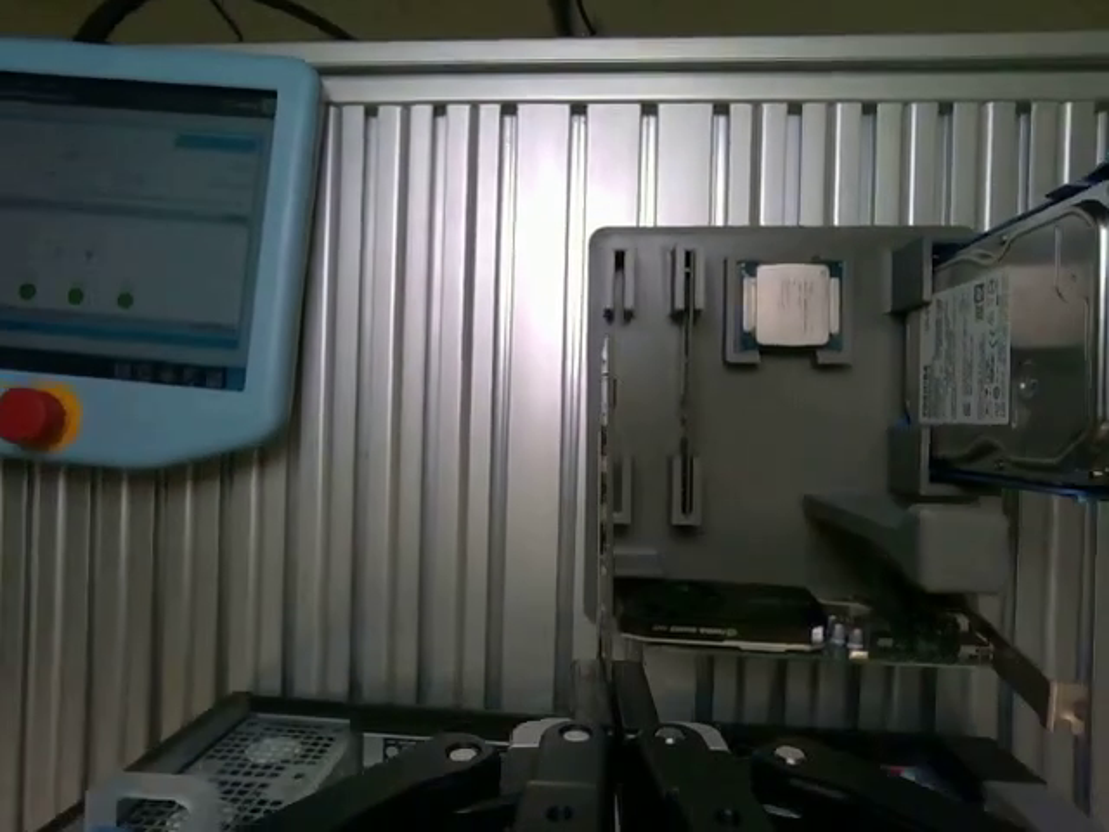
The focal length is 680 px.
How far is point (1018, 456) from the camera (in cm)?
25.8
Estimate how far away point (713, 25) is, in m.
0.463
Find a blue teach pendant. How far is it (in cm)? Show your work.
Location: (139, 259)
Edge pixels: (160, 49), (160, 465)
Span in pixels = 465 - 49 = 416 px
Actual span: about 22.6 cm
Distance from the camera = focal length * actual span / span in pixels = 680 * 22.6 / 416 = 36.9 cm
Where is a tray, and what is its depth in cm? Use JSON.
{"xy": [761, 503], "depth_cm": 36.7}
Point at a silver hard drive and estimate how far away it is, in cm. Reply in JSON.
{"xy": [1016, 347], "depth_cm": 26.0}
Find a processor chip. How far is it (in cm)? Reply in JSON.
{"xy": [794, 307], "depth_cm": 35.3}
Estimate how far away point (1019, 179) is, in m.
0.366
